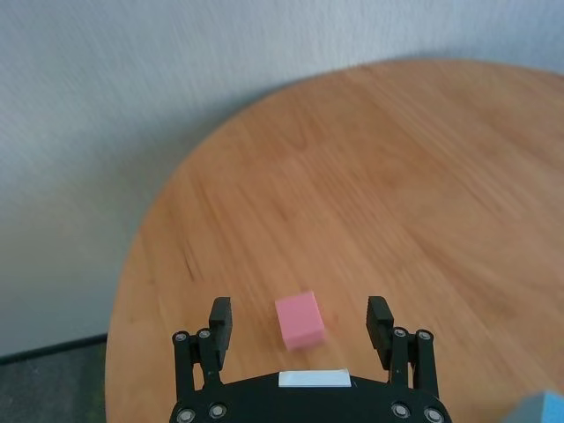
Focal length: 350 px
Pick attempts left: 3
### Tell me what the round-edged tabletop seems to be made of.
It seems to be made of wood.

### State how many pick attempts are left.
There are 3 pick attempts left.

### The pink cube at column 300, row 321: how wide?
About 1.2 in

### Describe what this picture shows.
A black two-fingered gripper is over a rounded wooden tabletop with a small pink block between its fingers and part of a light blue object at the lower right corner.

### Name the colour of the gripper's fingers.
Black.

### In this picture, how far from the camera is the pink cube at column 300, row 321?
About 9.8 in

